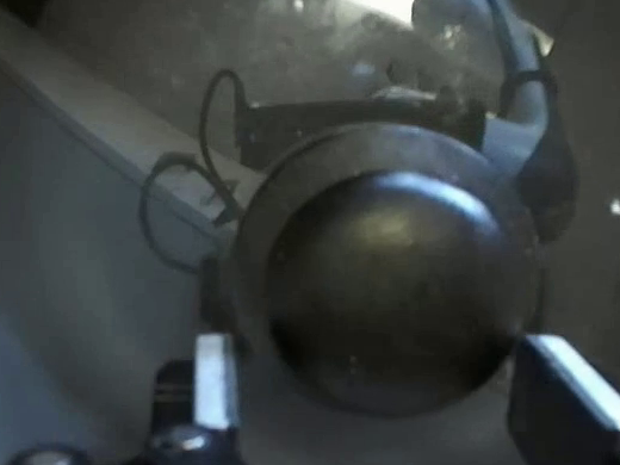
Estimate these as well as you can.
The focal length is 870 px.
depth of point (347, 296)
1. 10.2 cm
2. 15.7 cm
2
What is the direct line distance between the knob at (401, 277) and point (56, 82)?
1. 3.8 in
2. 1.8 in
1
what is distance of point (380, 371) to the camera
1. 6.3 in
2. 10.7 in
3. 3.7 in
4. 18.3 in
1
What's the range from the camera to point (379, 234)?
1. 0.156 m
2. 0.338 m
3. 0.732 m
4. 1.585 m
1
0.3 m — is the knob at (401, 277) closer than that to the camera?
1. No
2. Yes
2
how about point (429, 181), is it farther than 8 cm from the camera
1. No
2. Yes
2
